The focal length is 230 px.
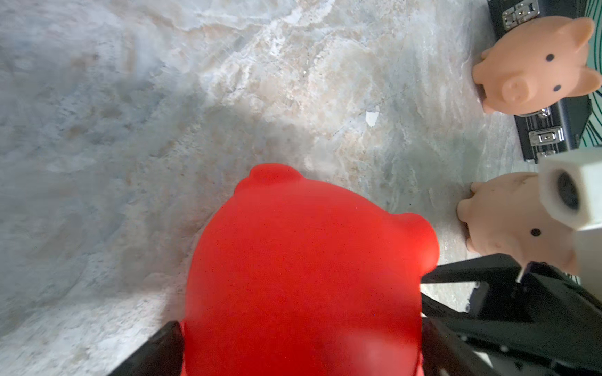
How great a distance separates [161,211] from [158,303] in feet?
0.155

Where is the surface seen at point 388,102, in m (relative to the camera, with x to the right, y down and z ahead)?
(0.089, -0.081, 0.243)

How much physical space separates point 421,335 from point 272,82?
166 mm

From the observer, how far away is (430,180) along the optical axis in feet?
0.907

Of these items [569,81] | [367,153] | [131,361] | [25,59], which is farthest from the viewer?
[569,81]

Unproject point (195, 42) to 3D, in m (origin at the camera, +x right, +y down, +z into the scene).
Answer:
(-0.065, -0.084, 0.146)

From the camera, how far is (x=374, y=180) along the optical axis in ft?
0.736

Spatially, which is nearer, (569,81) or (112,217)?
(112,217)

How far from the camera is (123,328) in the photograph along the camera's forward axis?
0.384 ft

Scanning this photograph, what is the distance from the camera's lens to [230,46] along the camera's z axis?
15.8cm

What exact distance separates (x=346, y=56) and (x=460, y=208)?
23.3 cm

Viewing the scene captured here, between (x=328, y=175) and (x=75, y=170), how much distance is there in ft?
0.510

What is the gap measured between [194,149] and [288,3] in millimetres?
132

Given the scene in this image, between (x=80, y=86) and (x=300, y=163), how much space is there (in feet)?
0.428

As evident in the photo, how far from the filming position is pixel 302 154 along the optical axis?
18.3cm

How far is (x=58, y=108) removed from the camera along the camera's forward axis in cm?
11.2

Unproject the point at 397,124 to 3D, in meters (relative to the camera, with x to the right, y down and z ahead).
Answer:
(0.102, -0.062, 0.249)

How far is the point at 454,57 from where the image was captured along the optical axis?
32.5 centimetres

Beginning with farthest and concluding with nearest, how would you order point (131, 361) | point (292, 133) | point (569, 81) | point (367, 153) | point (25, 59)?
point (569, 81) → point (367, 153) → point (292, 133) → point (25, 59) → point (131, 361)

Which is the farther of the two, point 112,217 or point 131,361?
point 112,217

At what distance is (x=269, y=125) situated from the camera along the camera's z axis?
17.0 centimetres

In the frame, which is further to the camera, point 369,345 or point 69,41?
point 69,41

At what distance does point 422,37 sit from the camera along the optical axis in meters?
0.285
